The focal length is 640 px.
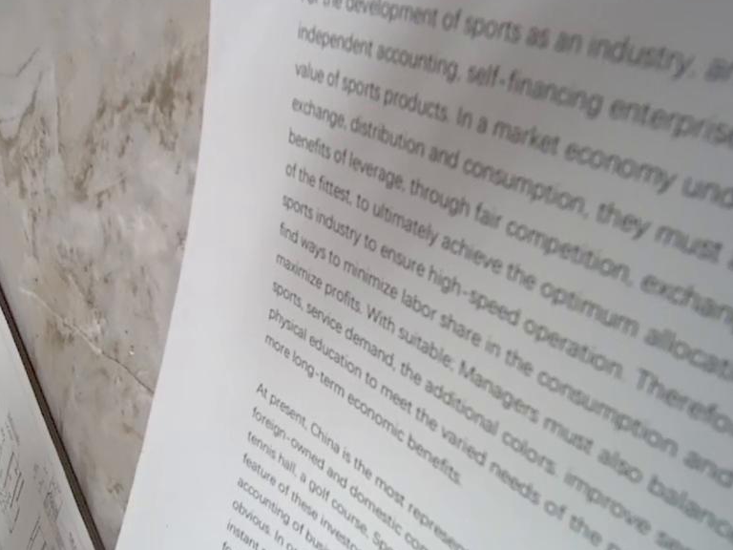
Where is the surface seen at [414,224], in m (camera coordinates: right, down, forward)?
(0.008, -0.008, 0.117)

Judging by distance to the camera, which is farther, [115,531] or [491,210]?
[115,531]

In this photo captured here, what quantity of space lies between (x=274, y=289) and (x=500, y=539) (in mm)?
71

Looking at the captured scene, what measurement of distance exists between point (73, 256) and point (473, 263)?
17.9cm

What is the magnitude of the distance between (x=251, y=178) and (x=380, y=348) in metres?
0.050

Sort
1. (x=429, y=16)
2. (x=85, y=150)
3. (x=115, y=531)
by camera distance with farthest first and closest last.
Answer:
(x=115, y=531)
(x=85, y=150)
(x=429, y=16)

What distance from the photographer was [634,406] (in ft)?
0.302

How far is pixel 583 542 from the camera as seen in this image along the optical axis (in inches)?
3.95

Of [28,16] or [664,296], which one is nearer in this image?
[664,296]

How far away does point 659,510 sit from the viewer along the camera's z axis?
0.091 meters

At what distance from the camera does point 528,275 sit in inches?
4.00

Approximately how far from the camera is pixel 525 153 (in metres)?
0.099

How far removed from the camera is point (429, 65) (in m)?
0.110

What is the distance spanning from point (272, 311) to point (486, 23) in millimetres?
77

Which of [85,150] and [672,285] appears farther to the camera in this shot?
[85,150]

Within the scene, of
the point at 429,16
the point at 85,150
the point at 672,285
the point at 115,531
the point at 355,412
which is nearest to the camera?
the point at 672,285

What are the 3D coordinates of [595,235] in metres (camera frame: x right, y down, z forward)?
(0.032, -0.005, 0.093)

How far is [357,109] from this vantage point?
123mm

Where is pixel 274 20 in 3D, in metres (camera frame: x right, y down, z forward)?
(-0.019, -0.049, 0.136)

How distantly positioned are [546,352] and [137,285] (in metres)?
0.140

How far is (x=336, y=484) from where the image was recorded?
14.1 centimetres

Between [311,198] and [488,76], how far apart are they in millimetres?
46

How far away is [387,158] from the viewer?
0.119 metres
